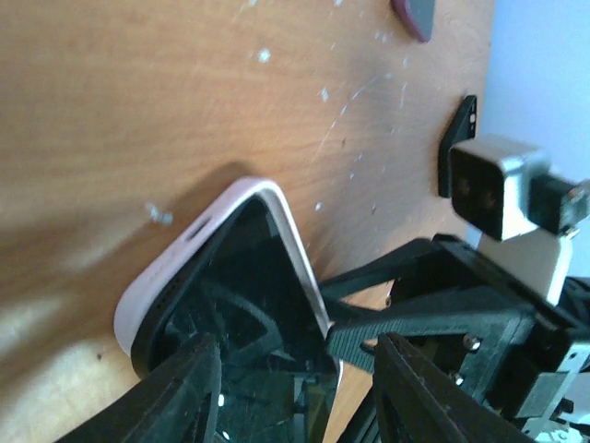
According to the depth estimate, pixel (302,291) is 16.7 cm from the camera.
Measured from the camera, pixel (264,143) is 14.5 cm away.
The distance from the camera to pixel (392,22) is 23.4 cm.
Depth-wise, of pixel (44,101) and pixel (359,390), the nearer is pixel (44,101).
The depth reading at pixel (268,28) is 13.7 cm.
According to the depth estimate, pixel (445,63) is 36.7 cm from the camera.
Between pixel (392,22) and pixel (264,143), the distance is 15.4 cm.
